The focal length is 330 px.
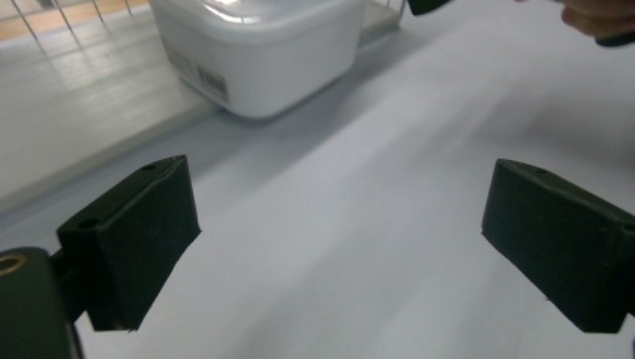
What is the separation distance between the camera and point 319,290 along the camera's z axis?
6.06 inches

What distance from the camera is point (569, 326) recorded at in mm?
150

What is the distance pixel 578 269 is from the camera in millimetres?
70

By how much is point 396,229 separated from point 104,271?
0.482ft

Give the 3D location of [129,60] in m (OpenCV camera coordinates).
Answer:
(-0.143, -0.091, 0.247)

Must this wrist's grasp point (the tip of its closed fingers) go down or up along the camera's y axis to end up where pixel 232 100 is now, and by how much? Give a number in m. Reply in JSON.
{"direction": "up", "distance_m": 0.054}

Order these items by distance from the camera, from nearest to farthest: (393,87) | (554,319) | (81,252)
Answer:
(81,252), (554,319), (393,87)

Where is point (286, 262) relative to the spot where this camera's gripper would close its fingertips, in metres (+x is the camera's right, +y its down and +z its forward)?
(-0.025, 0.035, 0.050)

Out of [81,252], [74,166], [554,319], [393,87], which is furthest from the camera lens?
[393,87]

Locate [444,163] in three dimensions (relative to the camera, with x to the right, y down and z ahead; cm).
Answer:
(8.5, -1.0, 21.5)

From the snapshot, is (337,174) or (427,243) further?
(337,174)

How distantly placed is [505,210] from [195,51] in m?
0.18

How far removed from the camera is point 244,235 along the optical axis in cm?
17.1

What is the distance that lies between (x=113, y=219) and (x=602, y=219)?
96 millimetres

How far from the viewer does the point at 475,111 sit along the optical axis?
255mm

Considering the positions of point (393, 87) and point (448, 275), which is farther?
point (393, 87)

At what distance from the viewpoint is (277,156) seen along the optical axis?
0.21 m

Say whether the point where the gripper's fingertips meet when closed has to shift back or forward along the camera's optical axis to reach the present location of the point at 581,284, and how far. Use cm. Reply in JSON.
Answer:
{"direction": "back", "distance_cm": 4.4}

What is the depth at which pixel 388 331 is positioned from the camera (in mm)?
144

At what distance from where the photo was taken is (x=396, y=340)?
0.14 meters

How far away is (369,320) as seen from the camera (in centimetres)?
14.6

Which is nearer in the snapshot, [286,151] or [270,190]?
[270,190]

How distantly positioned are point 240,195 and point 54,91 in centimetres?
15.1

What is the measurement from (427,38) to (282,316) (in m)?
0.31

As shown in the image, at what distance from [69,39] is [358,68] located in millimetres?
240

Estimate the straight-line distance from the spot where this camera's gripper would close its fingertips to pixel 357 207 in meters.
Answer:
0.08

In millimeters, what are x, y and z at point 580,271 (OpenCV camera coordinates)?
(57, 20, 69)
